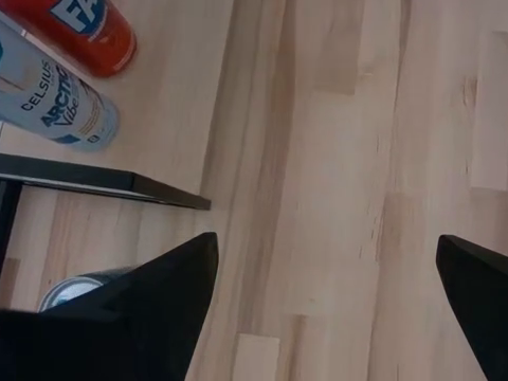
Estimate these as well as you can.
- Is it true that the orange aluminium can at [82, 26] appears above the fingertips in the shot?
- Yes.
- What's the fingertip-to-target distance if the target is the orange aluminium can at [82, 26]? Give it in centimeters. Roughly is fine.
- Around 28 cm, I'd say.
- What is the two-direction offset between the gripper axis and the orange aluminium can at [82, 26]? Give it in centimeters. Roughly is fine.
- Go 18 cm left and 9 cm up.
